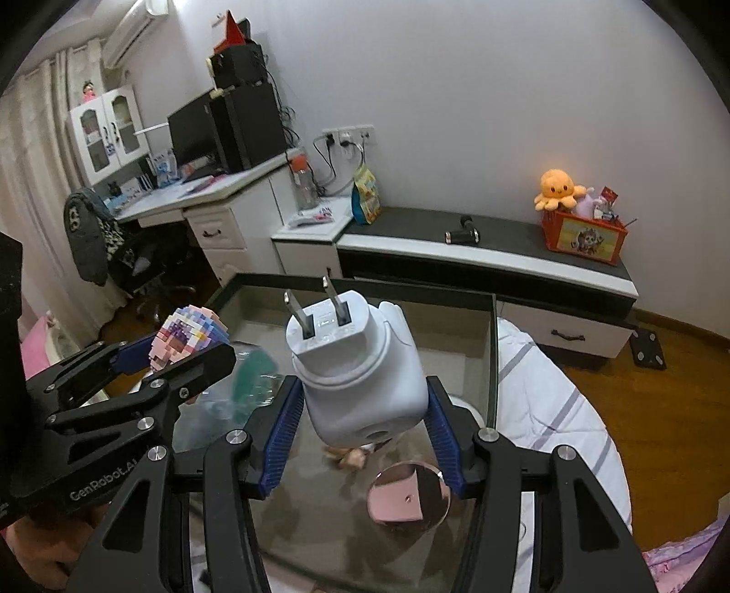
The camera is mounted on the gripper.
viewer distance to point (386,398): 3.5 inches
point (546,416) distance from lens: 7.1 inches
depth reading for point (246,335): 11.9 inches
